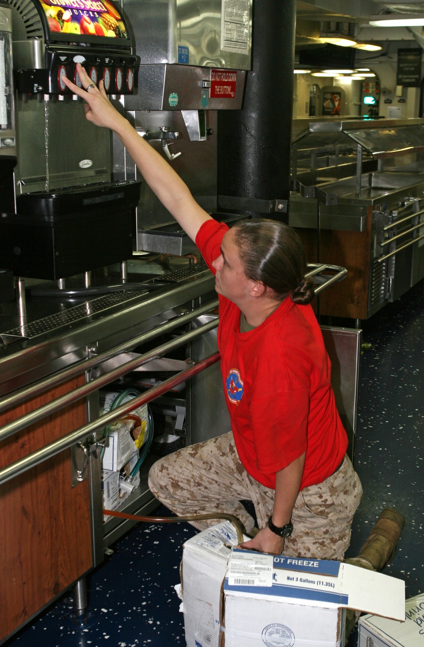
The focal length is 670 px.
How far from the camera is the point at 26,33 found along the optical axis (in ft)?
5.75

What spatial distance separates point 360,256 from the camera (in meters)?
4.25

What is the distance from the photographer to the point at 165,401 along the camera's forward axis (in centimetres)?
271

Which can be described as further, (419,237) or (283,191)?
(419,237)

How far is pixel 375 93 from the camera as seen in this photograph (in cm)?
939

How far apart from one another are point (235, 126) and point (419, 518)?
1813 millimetres

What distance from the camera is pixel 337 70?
718 cm

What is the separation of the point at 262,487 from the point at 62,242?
2.80ft

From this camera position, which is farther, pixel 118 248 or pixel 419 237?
pixel 419 237

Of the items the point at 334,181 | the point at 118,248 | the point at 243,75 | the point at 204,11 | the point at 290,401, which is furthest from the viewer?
the point at 334,181

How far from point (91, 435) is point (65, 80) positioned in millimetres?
978

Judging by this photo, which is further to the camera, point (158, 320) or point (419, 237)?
point (419, 237)

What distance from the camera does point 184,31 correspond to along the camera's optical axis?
232 centimetres

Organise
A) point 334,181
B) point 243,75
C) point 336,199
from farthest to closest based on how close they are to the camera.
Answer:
1. point 334,181
2. point 336,199
3. point 243,75

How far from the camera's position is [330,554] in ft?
5.68

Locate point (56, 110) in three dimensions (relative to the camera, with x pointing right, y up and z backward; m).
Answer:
(-0.47, 0.64, -2.01)

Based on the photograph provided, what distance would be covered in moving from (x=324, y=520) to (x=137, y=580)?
72cm

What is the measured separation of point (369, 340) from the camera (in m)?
4.42

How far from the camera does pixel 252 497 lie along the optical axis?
1.85m

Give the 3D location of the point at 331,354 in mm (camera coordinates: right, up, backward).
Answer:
(432, -113, -2396)

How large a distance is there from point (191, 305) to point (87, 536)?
2.68 feet

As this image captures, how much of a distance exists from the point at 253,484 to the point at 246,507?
0.73 m

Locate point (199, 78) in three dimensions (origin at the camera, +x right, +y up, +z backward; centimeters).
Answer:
(-5, 91, -248)
